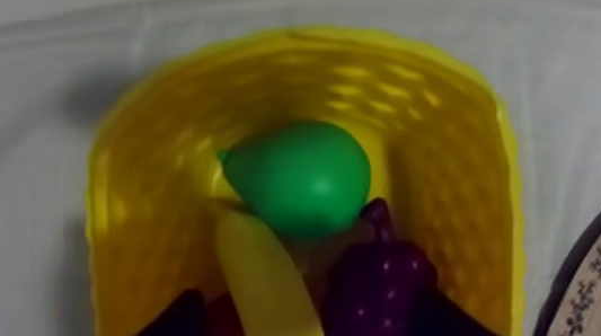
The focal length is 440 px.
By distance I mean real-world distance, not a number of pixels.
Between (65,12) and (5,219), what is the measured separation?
6.76 inches

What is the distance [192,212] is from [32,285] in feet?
0.55

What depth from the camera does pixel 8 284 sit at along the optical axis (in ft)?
0.94

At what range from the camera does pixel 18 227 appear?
0.29m

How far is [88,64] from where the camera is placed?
0.946 feet

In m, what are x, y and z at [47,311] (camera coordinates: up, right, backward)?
(-0.111, -0.194, -0.281)

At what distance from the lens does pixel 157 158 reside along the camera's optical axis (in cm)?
20.9

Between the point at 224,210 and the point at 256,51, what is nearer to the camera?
the point at 256,51

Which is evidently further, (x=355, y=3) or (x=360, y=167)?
(x=355, y=3)

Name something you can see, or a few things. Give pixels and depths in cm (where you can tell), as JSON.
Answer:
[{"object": "pear", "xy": [302, 178], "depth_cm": 21.1}, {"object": "banana", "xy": [262, 288]}]

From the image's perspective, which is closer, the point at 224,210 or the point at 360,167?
the point at 360,167

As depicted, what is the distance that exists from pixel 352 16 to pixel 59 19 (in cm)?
22.7

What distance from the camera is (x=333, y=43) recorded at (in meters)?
0.17

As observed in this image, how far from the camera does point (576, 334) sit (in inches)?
9.42

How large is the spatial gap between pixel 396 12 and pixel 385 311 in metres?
0.19

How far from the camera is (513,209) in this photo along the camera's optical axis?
6.23 inches

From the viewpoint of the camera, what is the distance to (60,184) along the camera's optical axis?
285mm

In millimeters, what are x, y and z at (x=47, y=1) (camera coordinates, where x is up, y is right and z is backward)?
(129, -196, -279)
